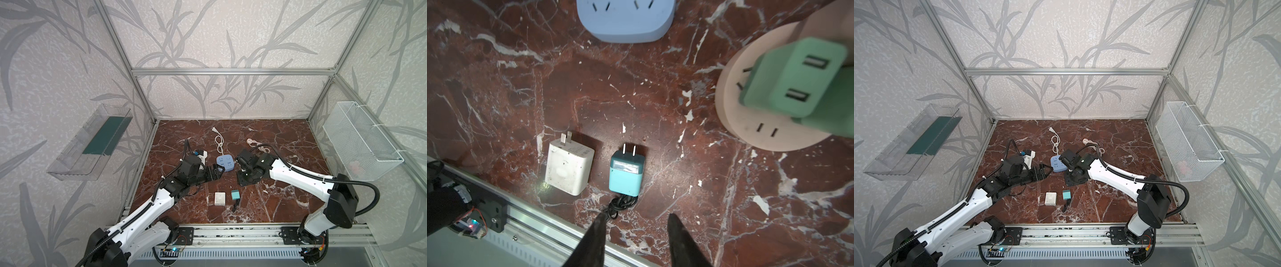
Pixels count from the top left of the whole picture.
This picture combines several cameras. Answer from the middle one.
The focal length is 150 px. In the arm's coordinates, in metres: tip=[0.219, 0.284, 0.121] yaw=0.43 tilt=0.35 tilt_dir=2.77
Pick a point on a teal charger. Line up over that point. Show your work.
Teal charger: at (626, 173)
Going straight down, the gripper lands at: (654, 156)
Error right in the image: about -0.030 m
Error up in the image: about -0.012 m
Image right, in the arm's axes = (cos(yaw), sin(yaw)) = (cos(0.43), sin(0.43)) = (0.909, 0.417)
Image up, in the arm's axes = (-sin(yaw), cos(yaw)) = (-0.417, 0.909)
Move = error right * image right + error up * image up = -0.030 * (0.909, 0.417) + (-0.012) * (-0.417, 0.909) = (-0.022, -0.023) m
Target = tip + move = (0.219, 0.284) + (-0.022, -0.023) = (0.197, 0.261) m
Length of the move = sqrt((-0.022)^2 + (-0.023)^2) = 0.032 m
Already lined up (within 0.02 m)? 0.032 >= 0.02, so no
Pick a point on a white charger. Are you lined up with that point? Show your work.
White charger: at (568, 166)
Going straight down, the gripper lands at: (654, 156)
Error right in the image: about -0.106 m
Error up in the image: about -0.010 m
Image right, in the arm's axes = (cos(yaw), sin(yaw)) = (cos(0.43), sin(0.43)) = (0.909, 0.417)
Image up, in the arm's axes = (-sin(yaw), cos(yaw)) = (-0.417, 0.909)
Move = error right * image right + error up * image up = -0.106 * (0.909, 0.417) + (-0.010) * (-0.417, 0.909) = (-0.092, -0.053) m
Target = tip + move = (0.219, 0.284) + (-0.092, -0.053) = (0.127, 0.231) m
Length of the move = sqrt((-0.092)^2 + (-0.053)^2) = 0.106 m
Lined up (within 0.02 m)? 0.106 >= 0.02, so no
